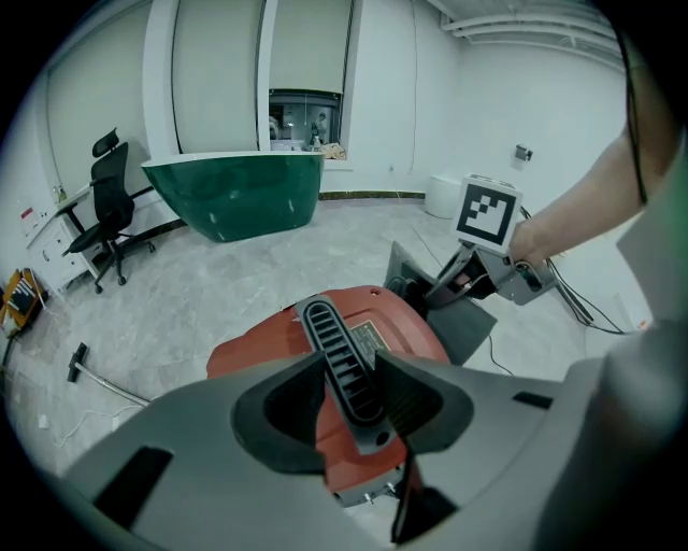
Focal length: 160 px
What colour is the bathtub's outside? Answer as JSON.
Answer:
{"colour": "green"}
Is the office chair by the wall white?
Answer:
No, it's black.
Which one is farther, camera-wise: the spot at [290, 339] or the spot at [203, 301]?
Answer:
spot at [203, 301]
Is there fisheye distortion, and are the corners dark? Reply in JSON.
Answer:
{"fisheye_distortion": true, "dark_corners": true}
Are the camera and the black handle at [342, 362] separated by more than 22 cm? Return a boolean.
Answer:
false
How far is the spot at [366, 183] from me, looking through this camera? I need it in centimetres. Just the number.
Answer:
178.2
